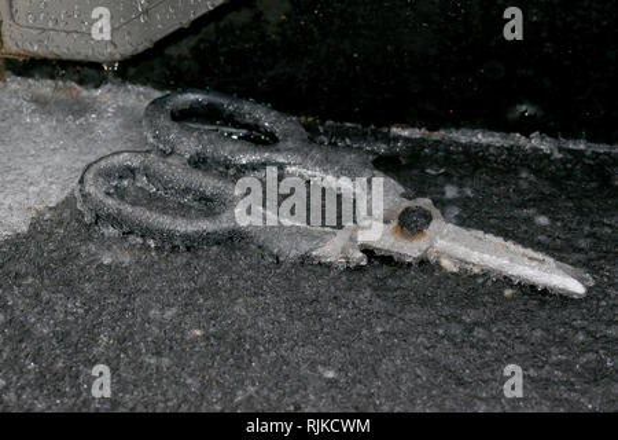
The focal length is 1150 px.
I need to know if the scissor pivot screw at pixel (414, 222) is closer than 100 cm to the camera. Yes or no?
Yes
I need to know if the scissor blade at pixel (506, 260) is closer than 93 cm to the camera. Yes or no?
Yes
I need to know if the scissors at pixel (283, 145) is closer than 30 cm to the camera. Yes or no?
No
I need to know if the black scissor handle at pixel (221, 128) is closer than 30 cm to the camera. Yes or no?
No
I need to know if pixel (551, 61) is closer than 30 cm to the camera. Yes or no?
No
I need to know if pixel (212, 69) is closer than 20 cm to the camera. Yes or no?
No
